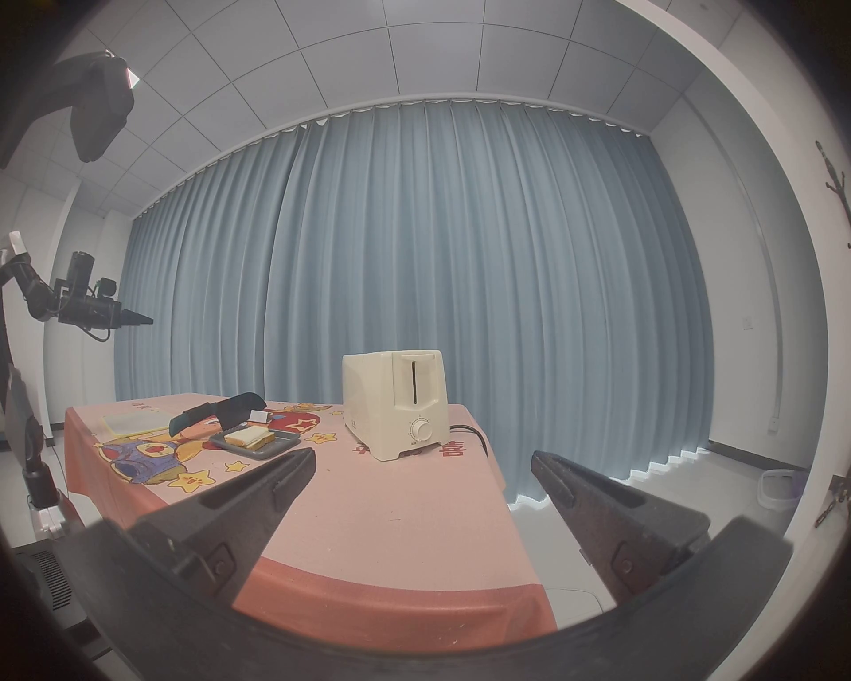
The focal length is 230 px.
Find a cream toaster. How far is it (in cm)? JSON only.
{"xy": [394, 393], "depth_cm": 32.6}
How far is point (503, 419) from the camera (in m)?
1.150
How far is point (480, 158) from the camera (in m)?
1.233
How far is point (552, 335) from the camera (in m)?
1.146
